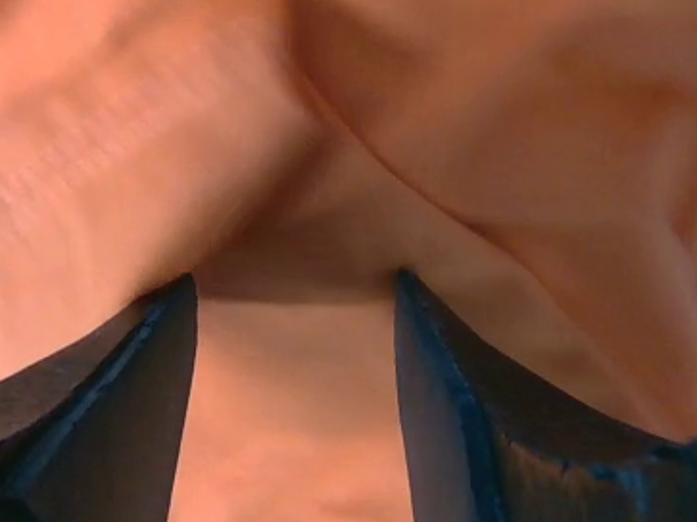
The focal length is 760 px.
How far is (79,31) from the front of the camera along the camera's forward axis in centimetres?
13.7

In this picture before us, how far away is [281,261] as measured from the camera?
0.490 ft

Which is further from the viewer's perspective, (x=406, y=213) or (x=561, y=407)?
(x=406, y=213)

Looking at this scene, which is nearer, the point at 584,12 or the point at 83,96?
the point at 584,12

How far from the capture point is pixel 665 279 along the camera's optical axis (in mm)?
137

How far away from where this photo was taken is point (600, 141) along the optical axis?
12.8 centimetres

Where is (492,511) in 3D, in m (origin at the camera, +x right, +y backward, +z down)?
(0.012, -0.068, 0.022)

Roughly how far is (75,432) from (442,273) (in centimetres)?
8.1

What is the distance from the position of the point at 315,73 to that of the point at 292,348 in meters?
0.06

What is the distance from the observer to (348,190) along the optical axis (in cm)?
13.8

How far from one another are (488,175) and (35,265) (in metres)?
0.10

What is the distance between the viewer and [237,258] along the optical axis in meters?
0.15

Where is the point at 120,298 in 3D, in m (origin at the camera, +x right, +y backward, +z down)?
(-0.048, -0.156, 0.008)

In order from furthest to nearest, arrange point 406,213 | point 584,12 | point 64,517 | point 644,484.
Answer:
point 406,213, point 584,12, point 64,517, point 644,484

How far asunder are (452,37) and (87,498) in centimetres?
8.8

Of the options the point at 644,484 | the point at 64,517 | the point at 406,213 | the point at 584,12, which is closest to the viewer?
the point at 644,484

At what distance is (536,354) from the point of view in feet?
0.48

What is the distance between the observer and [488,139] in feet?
0.43

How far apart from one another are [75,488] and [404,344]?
0.06 metres

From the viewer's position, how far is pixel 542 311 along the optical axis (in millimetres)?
143

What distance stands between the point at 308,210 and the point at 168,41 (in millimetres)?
40

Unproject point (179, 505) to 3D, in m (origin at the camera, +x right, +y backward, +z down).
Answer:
(-0.042, -0.191, 0.061)

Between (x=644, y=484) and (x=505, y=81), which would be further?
(x=505, y=81)
